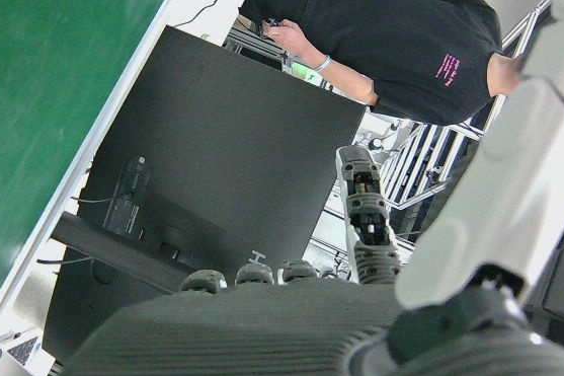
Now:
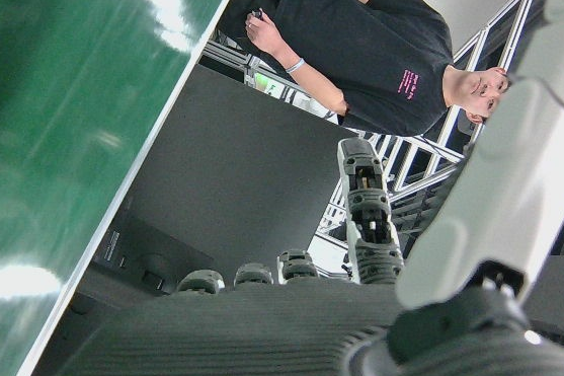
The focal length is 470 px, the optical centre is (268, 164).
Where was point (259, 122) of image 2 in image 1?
[270, 97]
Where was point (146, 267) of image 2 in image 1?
[163, 238]
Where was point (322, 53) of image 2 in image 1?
[355, 38]
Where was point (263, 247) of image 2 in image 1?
[275, 221]
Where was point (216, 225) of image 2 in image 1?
[229, 199]
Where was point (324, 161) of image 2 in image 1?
[334, 136]
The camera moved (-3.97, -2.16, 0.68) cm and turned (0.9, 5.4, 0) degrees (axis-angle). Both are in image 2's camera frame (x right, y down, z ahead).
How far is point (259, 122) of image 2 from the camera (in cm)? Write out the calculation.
Match in image 1: (270, 97)
Lens distortion: small
With the camera's turn undone = (270, 97) rotated by (-0.9, -5.4, 0) degrees = (226, 104)
Parallax in x = 226 − 259 = -33 px
Pixels from centre = 226 − 268 = -42 px
Depth = (focal length × move right − pixels from centre × move ahead) / parallax = (470 × (-3.97) − (-42) × 0.68) / (-33) = (-1865.9 − (-28.56)) / (-33) = -1837.34 / (-33) = 55.7 cm
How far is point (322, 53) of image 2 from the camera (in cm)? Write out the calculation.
Match in image 1: (355, 38)
Lens distortion: small
With the camera's turn undone = (355, 38) rotated by (-0.9, -5.4, 0) degrees = (310, 47)
Parallax in x = 310 − 322 = -12 px
Pixels from centre = 310 − 268 = 42 px
Depth = (focal length × move right − pixels from centre × move ahead) / parallax = (470 × (-3.97) − 42 × 0.68) / (-12) = (-1865.9 − 28.56) / (-12) = -1894.46 / (-12) = 157.9 cm
